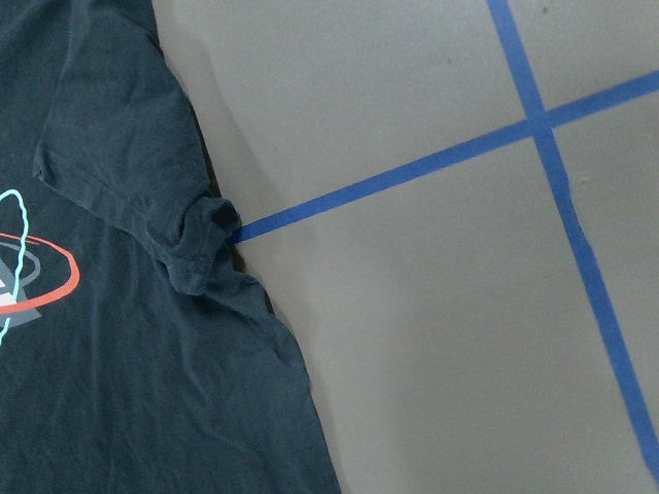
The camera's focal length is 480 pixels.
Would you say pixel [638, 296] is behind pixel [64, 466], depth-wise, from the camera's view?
no
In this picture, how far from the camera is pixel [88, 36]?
0.321 m
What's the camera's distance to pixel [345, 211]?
0.296 m
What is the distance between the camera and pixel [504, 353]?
0.272 m
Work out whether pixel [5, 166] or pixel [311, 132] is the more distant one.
pixel [5, 166]
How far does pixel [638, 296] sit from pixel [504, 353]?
0.075 m
